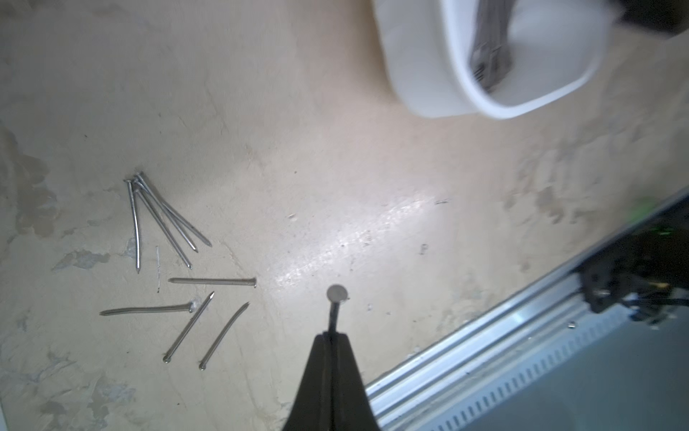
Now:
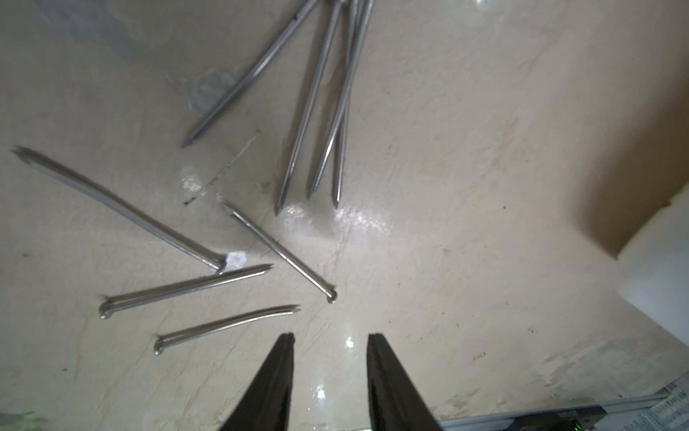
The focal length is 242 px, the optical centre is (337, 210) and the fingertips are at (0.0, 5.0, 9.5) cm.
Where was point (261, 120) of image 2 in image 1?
[154, 242]
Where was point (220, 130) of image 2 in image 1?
[145, 257]
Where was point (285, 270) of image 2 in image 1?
[222, 289]
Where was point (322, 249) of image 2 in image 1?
[227, 267]
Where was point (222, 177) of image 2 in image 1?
[160, 272]
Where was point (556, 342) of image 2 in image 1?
[489, 190]
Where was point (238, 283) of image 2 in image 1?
[208, 311]
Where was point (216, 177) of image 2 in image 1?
[159, 274]
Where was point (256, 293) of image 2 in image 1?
[221, 310]
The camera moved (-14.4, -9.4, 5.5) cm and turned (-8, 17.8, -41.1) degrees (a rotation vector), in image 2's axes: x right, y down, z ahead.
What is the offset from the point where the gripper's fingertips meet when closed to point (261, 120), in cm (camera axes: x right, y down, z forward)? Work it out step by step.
Match in image 1: (154, 242)
Lens distortion: small
Without the rotation = (154, 242) rotated by (8, -17.8, 41.1) degrees = (41, 1)
Disparity in x = 41 - 261 = -220 px
Pixels from centre = 41 - 337 = -296 px
Depth = (focal length * move right - pixels from centre * move ahead) / disparity = (242 * (-14.4) - (-296) * 5.5) / (-220) = (-3484.8 - (-1628)) / (-220) = -1856.8 / (-220) = 8.4 cm
Right of the camera: about -2.6 cm
Down from the camera: about -2.9 cm
Offset = (right, down, depth) - fingertips = (-2.6, -2.9, 8.4) - (0.0, 5.0, 9.5) = (-2.6, -7.9, -1.1) cm
Between the fingers? no
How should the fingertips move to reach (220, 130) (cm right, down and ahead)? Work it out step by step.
Match in image 1: (145, 257)
Lens distortion: small
Without the rotation = (145, 257) rotated by (8, -17.8, 41.1) degrees = (13, 6)
Disparity in x = 13 - 220 = -207 px
Pixels from centre = 13 - 337 = -324 px
Depth = (focal length * move right - pixels from centre * move ahead) / disparity = (242 * (-14.4) - (-324) * 5.5) / (-207) = (-3484.8 - (-1782)) / (-207) = -1702.8 / (-207) = 8.2 cm
Right of the camera = (x - centre x) * depth / focal length = (220 - 337) * 8.2 / 242 = -4.0 cm
Down from the camera = (y - centre y) * depth / focal length = (130 - 210) * 8.2 / 242 = -2.7 cm
Offset = (right, down, depth) - fingertips = (-4.0, -2.7, 8.2) - (0.0, 5.0, 9.5) = (-4.0, -7.7, -1.3) cm
Between the fingers? no
